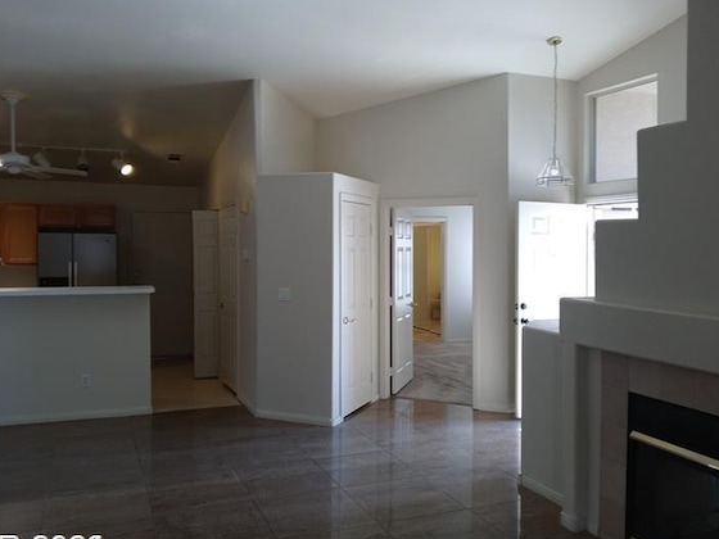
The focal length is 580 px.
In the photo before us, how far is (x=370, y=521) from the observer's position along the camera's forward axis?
3.26 m

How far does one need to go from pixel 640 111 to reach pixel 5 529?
18.7ft

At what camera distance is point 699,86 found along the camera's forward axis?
8.28 ft

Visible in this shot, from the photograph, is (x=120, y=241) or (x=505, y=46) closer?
(x=505, y=46)

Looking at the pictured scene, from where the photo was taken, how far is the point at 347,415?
17.4 feet

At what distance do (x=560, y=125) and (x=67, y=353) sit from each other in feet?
16.8

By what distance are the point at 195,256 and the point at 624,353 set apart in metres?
5.32

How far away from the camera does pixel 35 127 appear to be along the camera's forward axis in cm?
640

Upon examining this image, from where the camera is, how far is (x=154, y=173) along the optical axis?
8299 millimetres

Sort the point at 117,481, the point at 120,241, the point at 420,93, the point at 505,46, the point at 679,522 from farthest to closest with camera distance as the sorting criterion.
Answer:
the point at 120,241 → the point at 420,93 → the point at 505,46 → the point at 117,481 → the point at 679,522

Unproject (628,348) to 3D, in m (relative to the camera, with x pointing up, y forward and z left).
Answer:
(-0.39, 2.82, -1.32)

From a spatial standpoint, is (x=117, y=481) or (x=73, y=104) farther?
(x=73, y=104)

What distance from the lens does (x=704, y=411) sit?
2.51 meters

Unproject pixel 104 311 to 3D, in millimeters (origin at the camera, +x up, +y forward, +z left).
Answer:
(-385, 5329, 2357)

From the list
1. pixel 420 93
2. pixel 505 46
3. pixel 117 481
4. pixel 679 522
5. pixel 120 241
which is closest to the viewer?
pixel 679 522

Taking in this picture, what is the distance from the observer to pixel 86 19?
4129 mm

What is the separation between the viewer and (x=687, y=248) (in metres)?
2.61

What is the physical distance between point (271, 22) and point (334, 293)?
224cm

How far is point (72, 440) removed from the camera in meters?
4.64

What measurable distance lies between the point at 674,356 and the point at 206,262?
553 centimetres

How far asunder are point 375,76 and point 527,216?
1888 mm

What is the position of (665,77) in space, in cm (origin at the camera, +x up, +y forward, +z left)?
(160, 476, -254)
